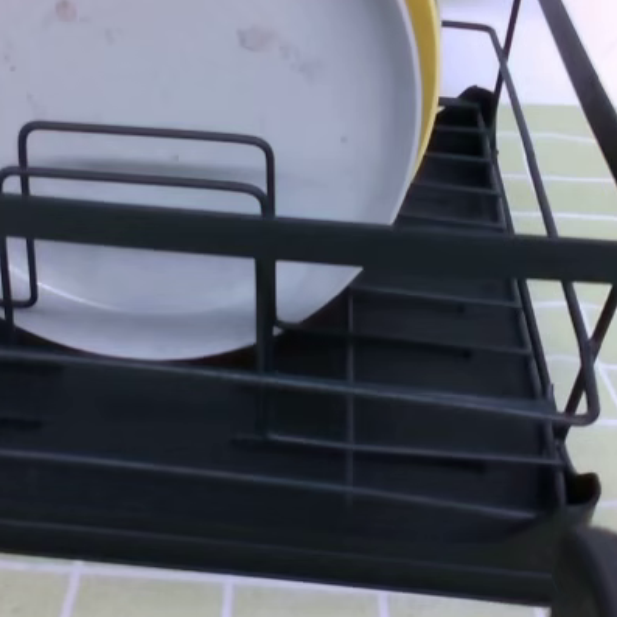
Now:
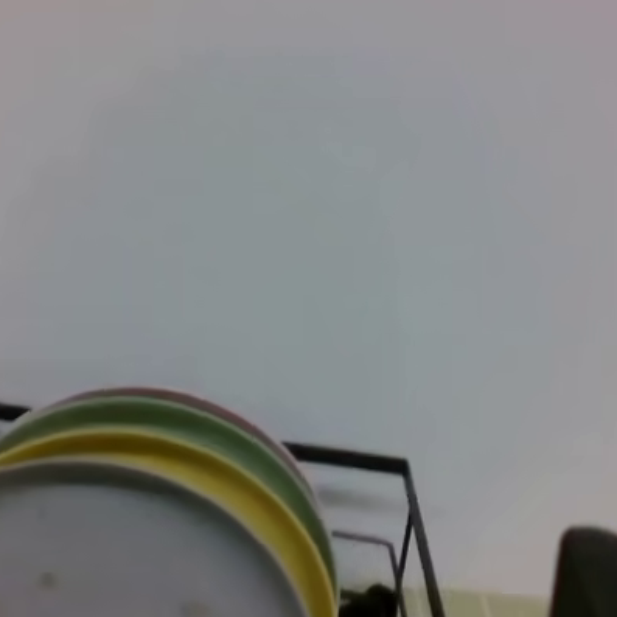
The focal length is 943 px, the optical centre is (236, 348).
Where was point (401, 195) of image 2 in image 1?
out of view
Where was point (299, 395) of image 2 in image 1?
out of view
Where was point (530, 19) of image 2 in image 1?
out of view
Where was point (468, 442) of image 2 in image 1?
out of view
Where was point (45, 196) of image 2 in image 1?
out of view
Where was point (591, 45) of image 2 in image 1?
out of view
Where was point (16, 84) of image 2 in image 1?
out of view
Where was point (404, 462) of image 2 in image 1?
out of view
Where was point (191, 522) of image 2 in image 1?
out of view
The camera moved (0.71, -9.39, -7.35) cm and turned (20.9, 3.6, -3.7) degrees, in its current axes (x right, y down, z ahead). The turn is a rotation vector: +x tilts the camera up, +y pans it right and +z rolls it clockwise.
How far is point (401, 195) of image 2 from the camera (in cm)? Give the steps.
In image 1: out of view, so can't triangulate
Depth by eye: about 52.4 cm
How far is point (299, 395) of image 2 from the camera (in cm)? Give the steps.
In image 1: out of view, so can't triangulate
Depth by eye: about 58.0 cm
